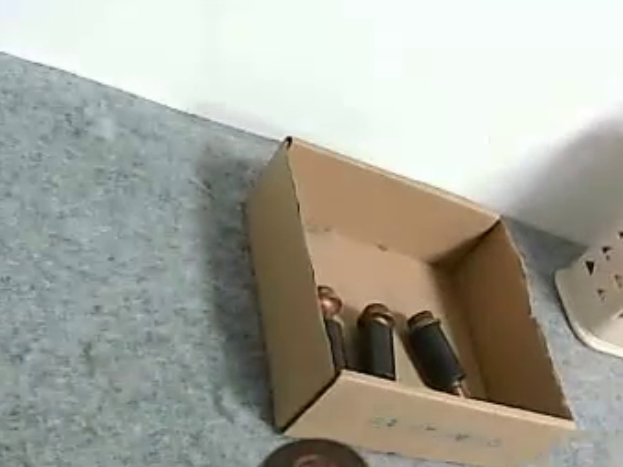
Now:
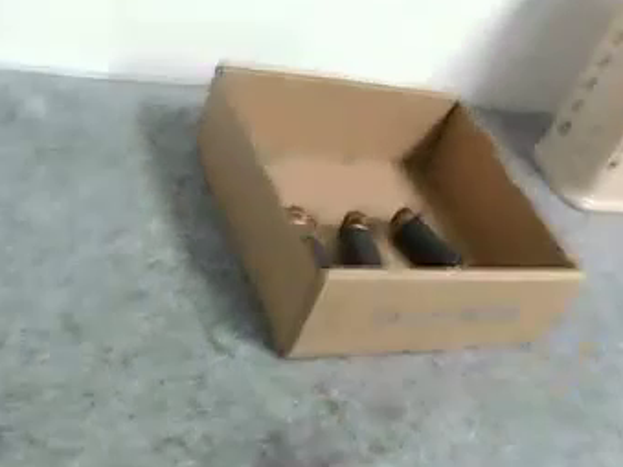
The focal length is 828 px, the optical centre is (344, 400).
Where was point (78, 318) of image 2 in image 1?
[97, 350]
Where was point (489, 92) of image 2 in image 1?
[530, 211]
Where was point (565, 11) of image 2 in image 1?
[617, 160]
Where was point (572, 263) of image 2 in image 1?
[567, 411]
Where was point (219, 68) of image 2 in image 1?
[289, 139]
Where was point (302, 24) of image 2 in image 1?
[375, 111]
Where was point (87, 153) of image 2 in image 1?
[144, 185]
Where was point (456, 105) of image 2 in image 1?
[496, 224]
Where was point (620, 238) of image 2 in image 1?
[614, 383]
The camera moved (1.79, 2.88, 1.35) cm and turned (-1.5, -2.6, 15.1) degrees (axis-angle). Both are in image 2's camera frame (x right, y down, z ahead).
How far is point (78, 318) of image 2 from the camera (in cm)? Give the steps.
Same point in image 1: (97, 350)
Lens distortion: small
Corrected for the turn = (97, 350) rotated by (1.5, 2.6, -15.1) degrees = (130, 390)
Disparity in y = 390 - 318 = 72 px
Pixels from centre = 390 - 400 = -10 px
Depth = (focal length × move down - pixels from centre × move ahead) / disparity = (828 × 2.88 - (-10) × 1.35) / 72 = (2384.64 - (-13.5)) / 72 = 2398.14 / 72 = 33.3 cm
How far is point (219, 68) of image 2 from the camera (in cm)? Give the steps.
Same point in image 1: (289, 139)
Lens distortion: small
Corrected for the turn = (289, 139) rotated by (1.5, 2.6, -15.1) degrees = (257, 135)
Disparity in y = 135 - 68 = 67 px
Pixels from centre = 135 - 400 = -265 px
Depth = (focal length × move down - pixels from centre × move ahead) / disparity = (828 × 2.88 - (-265) × 1.35) / 67 = (2384.64 - (-357.75)) / 67 = 2742.39 / 67 = 40.9 cm
